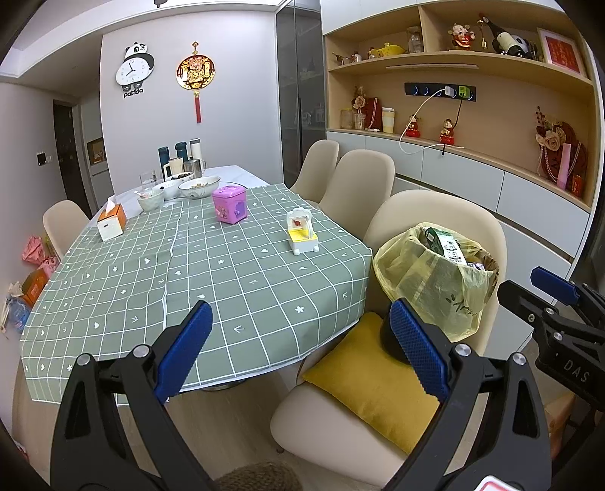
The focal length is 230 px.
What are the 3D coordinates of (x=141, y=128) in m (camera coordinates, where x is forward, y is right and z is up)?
(1.575, -1.442, 1.026)

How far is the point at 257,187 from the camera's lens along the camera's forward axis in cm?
92.2

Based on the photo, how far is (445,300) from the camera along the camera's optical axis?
33.0cm

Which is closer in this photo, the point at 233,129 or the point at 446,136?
the point at 446,136

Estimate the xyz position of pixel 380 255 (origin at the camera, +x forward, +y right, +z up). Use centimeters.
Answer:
(47.0, 16.8, -3.1)

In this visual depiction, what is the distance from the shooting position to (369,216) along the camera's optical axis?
3.504 ft

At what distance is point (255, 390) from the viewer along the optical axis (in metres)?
0.895

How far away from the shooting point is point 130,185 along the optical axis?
1744 millimetres

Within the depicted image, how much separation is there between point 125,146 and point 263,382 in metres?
2.190

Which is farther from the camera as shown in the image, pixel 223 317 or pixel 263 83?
pixel 263 83

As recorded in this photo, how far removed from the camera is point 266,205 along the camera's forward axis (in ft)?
2.466

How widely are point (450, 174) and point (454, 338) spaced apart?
75.6 cm

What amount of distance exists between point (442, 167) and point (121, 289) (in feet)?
3.924

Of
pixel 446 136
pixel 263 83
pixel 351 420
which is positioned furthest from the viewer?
pixel 263 83

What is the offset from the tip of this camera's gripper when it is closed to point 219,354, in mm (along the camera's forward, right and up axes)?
(154, -112, -125)

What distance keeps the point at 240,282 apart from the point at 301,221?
194mm

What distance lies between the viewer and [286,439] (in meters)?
0.408

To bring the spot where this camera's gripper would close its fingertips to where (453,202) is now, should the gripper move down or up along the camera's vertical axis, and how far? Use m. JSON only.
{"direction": "up", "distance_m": 0.128}

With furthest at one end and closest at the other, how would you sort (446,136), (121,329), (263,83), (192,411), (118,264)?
(263,83), (446,136), (192,411), (118,264), (121,329)

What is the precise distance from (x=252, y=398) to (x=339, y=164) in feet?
4.106

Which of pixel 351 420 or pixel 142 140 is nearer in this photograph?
pixel 351 420

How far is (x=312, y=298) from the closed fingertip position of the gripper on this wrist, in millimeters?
258

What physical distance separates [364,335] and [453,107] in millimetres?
1210

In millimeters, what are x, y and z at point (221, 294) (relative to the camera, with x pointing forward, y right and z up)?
(392, -142, -96)

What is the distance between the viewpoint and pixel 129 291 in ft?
1.268

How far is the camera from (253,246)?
1.744 feet

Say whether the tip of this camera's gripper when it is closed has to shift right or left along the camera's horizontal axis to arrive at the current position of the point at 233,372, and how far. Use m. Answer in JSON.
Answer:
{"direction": "left", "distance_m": 0.087}
